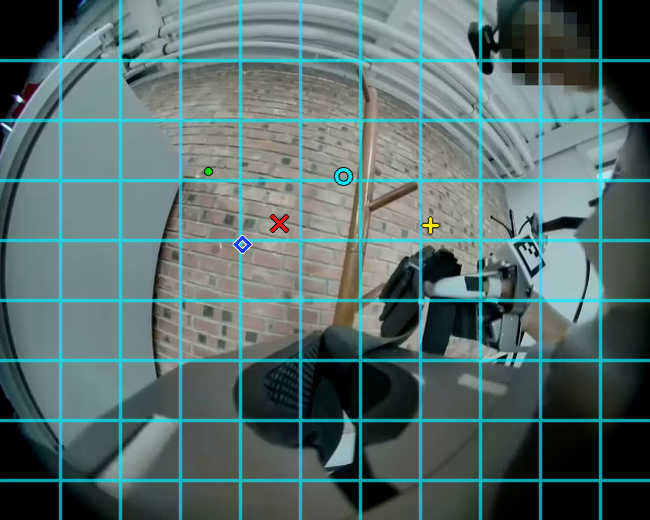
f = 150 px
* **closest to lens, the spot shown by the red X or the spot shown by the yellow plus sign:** The spot shown by the red X
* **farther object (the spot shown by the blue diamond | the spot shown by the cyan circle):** The spot shown by the cyan circle
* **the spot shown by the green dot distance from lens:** 49.0cm
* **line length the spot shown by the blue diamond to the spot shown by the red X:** 15.6cm
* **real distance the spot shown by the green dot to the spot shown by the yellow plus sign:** 105.8cm
